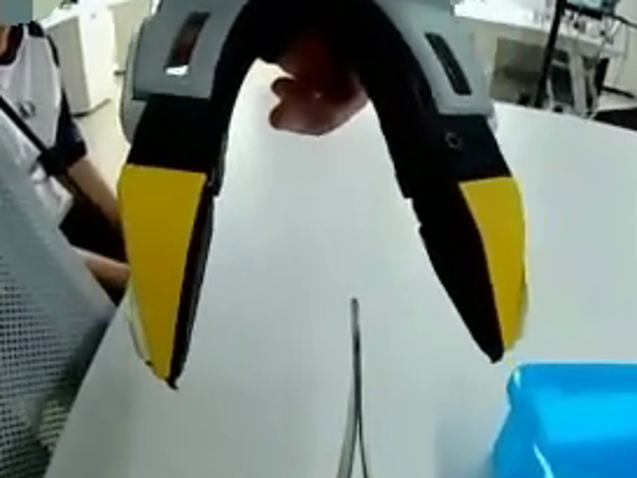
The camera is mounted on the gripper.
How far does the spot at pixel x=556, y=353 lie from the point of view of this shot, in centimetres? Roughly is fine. 27
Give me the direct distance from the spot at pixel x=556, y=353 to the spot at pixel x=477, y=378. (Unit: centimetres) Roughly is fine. 6
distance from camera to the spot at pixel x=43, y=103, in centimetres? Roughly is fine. 70
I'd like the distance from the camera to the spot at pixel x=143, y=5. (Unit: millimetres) 3484
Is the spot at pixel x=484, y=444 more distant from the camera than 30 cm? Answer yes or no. No
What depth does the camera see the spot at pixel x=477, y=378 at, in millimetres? 249
